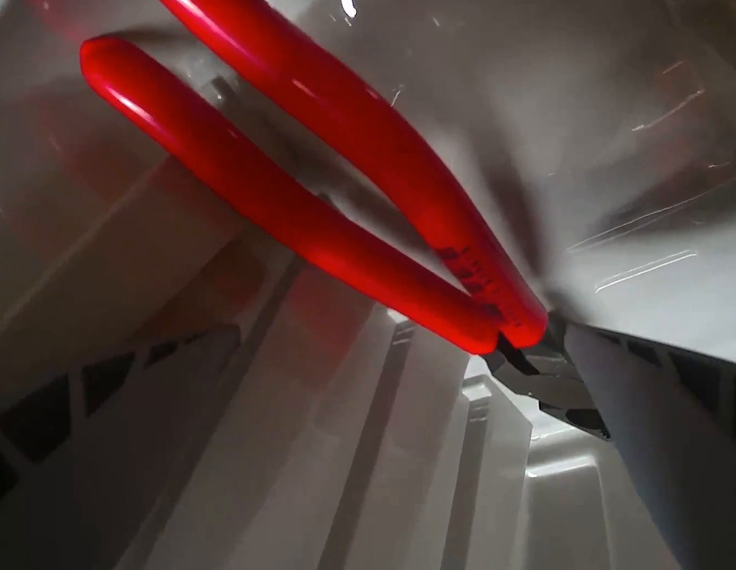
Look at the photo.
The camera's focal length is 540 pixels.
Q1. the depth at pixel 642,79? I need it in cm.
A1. 11.6 cm or so.

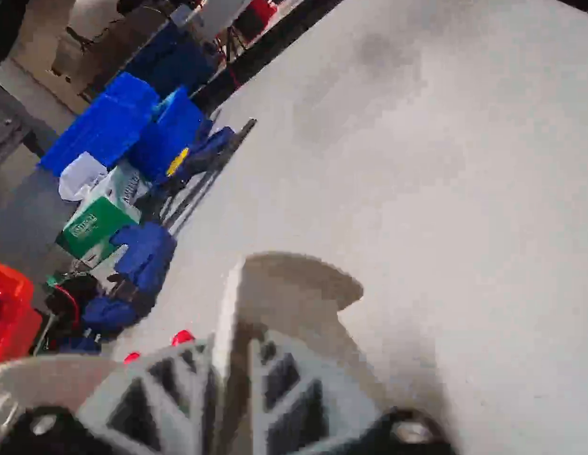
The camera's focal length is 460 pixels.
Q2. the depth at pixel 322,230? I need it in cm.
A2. 33.9 cm or so.

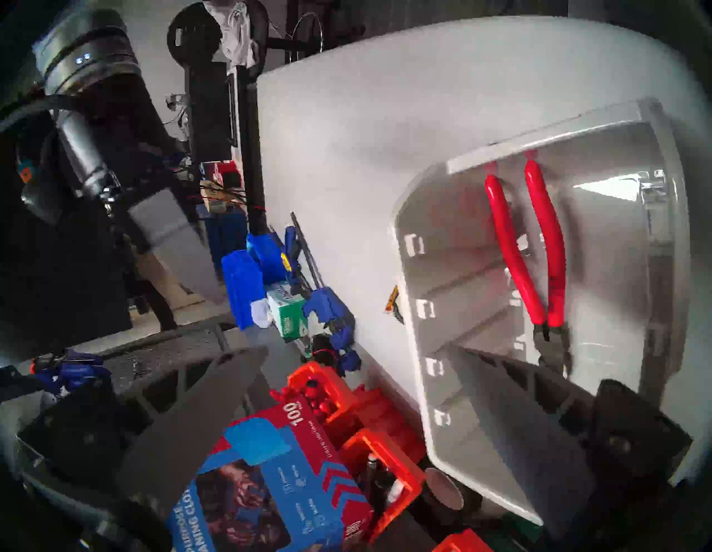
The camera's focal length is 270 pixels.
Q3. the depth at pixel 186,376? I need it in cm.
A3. 7.5 cm or so.

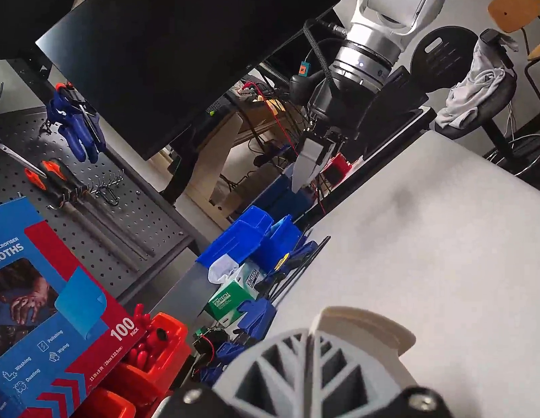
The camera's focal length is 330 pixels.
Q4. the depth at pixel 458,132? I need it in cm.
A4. 155.7 cm or so.

